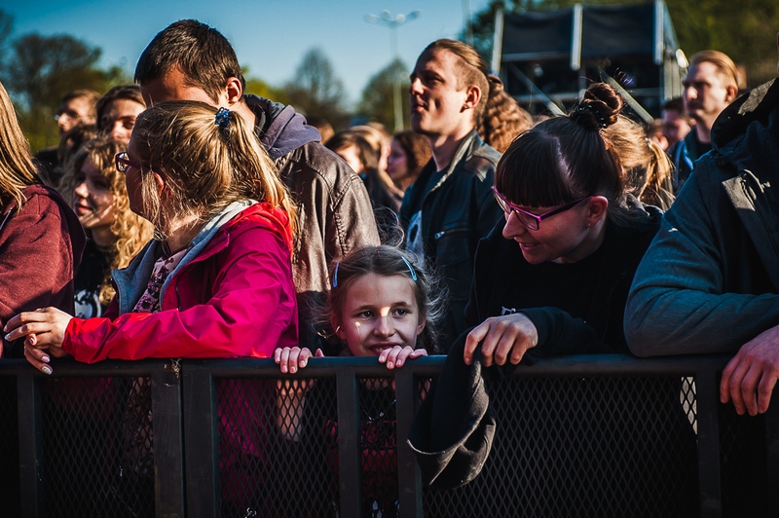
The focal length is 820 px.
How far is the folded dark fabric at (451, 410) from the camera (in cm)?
181.5
